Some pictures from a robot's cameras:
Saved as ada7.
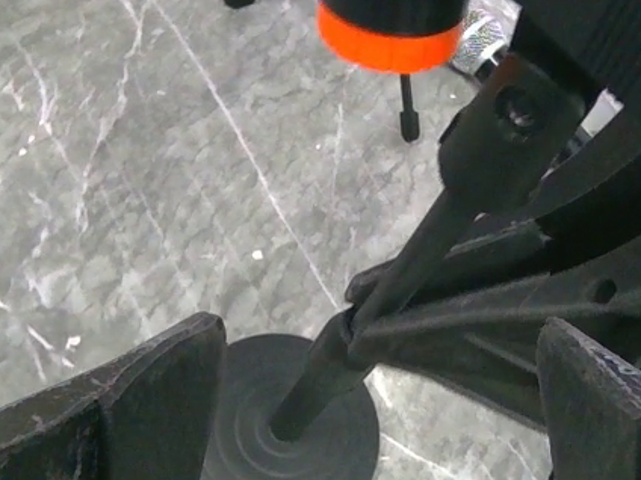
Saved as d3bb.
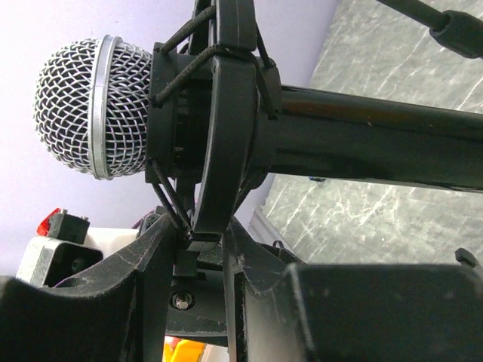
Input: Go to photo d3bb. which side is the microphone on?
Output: left
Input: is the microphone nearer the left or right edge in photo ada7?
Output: right
